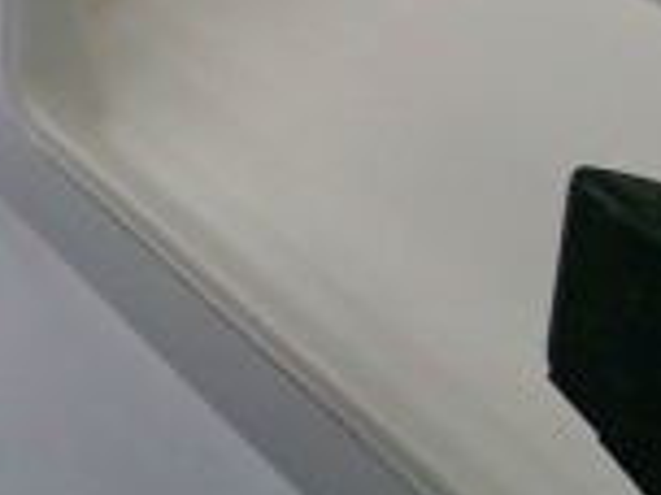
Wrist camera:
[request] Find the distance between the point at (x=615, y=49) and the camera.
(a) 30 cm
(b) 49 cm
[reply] a
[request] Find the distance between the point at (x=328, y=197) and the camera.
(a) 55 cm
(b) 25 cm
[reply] b
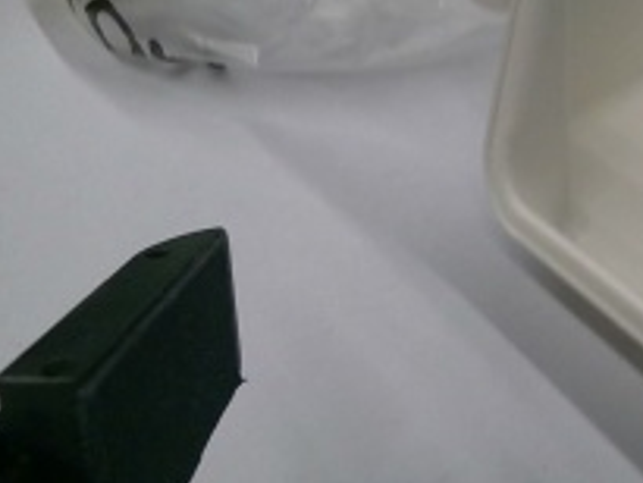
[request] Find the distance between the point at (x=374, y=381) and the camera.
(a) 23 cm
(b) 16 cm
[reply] b
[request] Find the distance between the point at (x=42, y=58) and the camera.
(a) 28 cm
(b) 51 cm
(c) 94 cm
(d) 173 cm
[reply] a
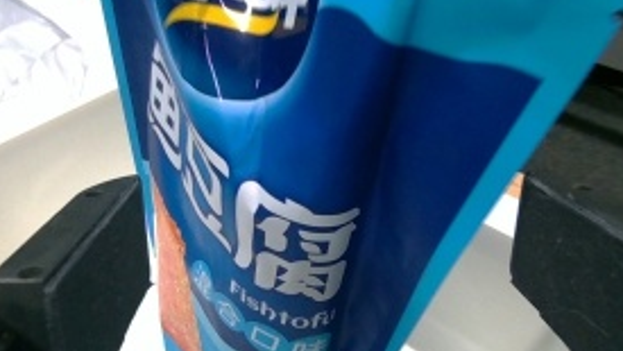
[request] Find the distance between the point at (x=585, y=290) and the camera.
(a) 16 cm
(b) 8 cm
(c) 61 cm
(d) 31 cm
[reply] b
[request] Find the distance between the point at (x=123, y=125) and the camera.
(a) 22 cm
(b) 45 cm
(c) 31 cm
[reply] c
